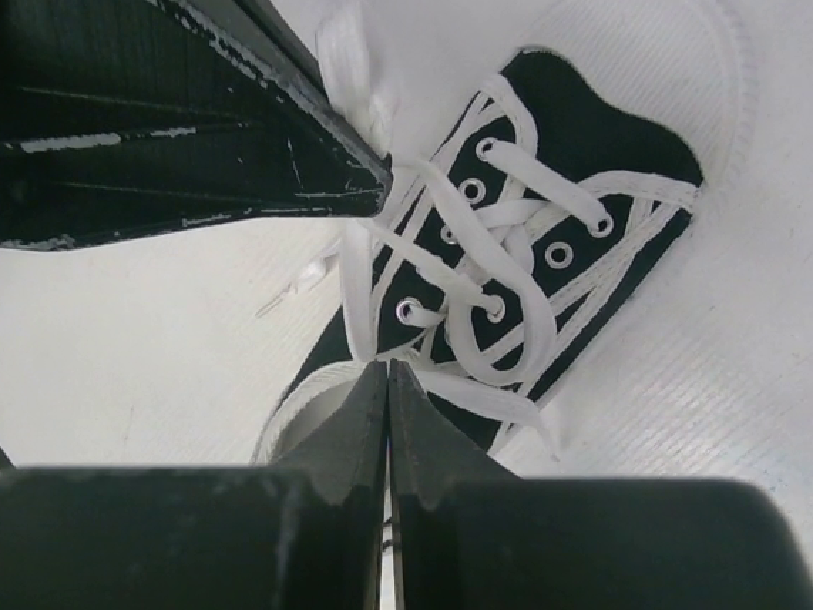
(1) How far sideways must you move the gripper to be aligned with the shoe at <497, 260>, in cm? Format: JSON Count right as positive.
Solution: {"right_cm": 3.2}
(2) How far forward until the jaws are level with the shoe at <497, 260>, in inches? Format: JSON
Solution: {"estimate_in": 1.3}
